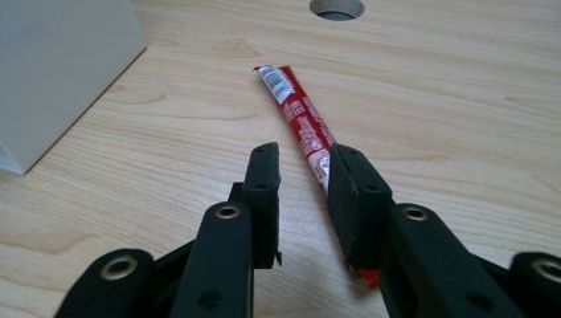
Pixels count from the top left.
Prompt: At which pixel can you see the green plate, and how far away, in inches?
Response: I can't spot any green plate.

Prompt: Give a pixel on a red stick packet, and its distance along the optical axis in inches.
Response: x=298, y=110, 6.5 inches

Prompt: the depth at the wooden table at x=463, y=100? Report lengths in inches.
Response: From the lens, the wooden table at x=463, y=100 is about 7.4 inches away.

